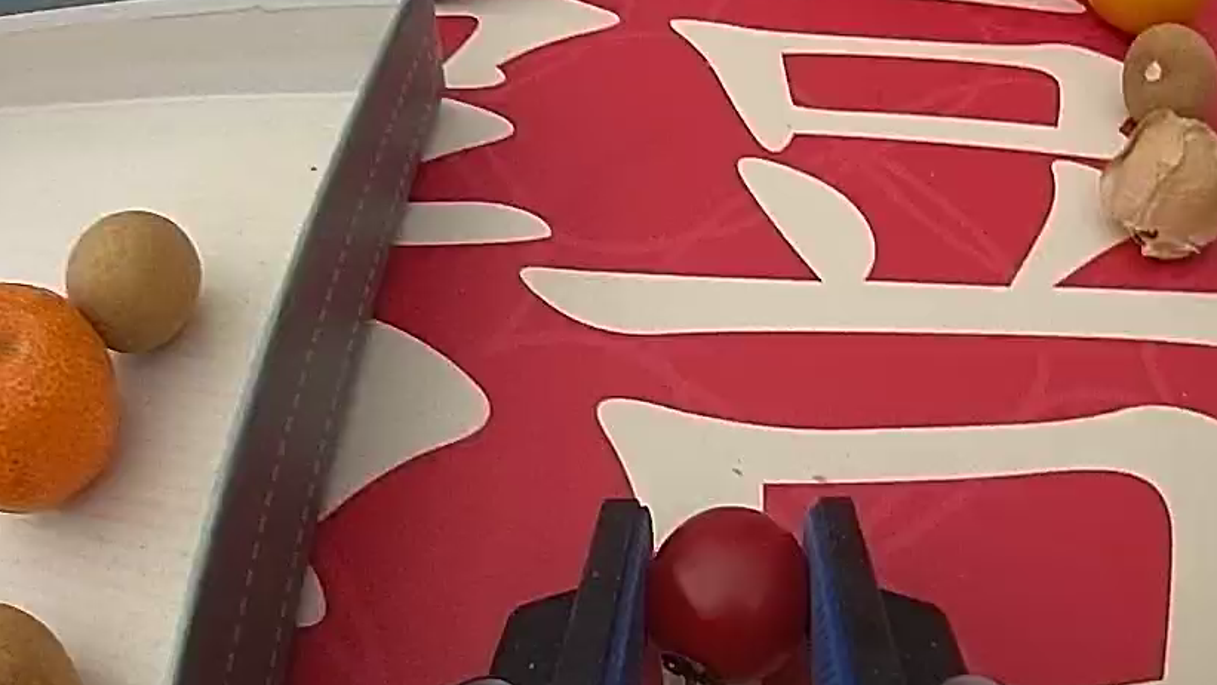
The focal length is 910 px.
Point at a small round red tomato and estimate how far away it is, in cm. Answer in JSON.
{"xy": [725, 592], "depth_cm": 10.7}
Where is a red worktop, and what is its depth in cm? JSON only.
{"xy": [1041, 473], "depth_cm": 14.5}
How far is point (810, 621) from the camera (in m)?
0.112
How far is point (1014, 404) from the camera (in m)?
0.154
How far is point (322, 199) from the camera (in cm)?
12.5
